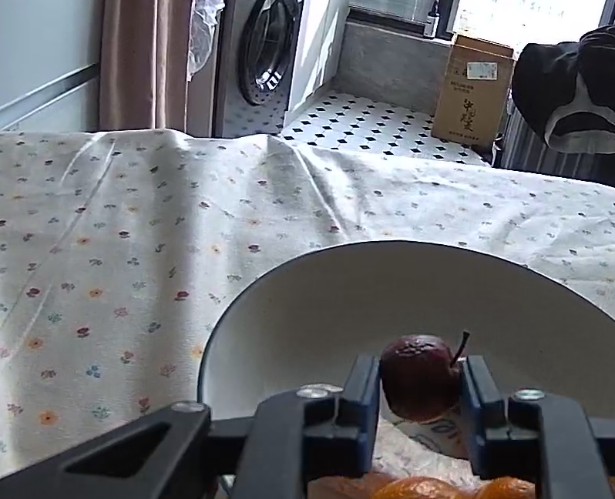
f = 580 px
When you look at this photo, can you tell me which of the two, the floral tablecloth located at column 6, row 258 or the wide white bowl located at column 292, row 303, is positioned farther away from the camera that took it?
Answer: floral tablecloth
